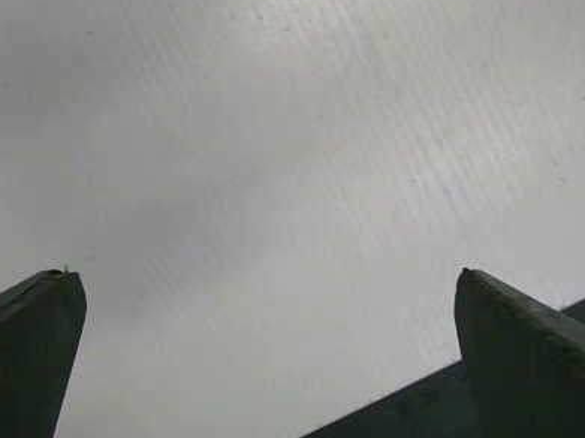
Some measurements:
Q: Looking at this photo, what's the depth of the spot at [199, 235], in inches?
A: 12.5 in
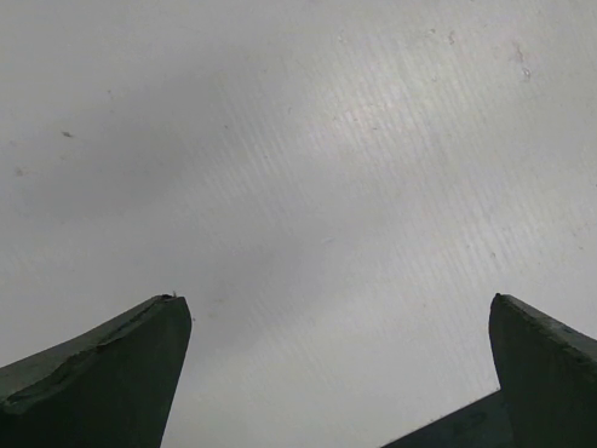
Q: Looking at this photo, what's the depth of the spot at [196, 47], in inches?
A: 11.9 in
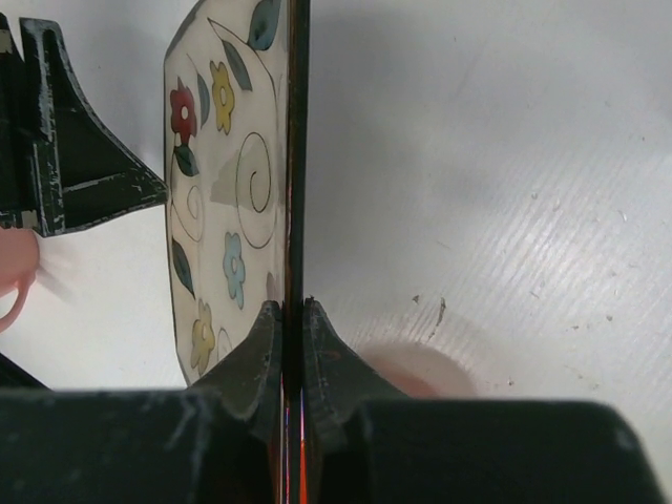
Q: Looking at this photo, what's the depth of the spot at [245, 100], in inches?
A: 6.9 in
